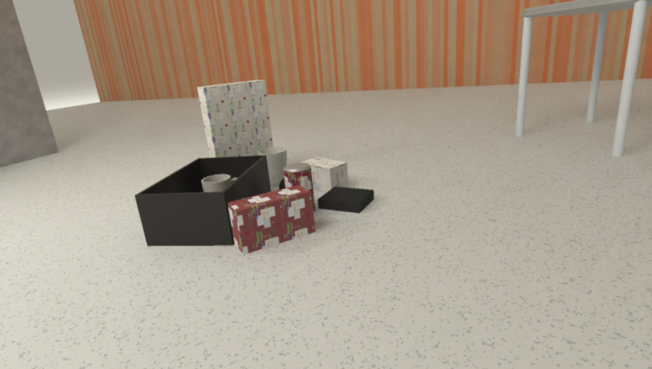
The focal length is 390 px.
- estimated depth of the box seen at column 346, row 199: 965 millimetres.
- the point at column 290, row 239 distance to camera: 837 millimetres.
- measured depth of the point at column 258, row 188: 1008 millimetres.
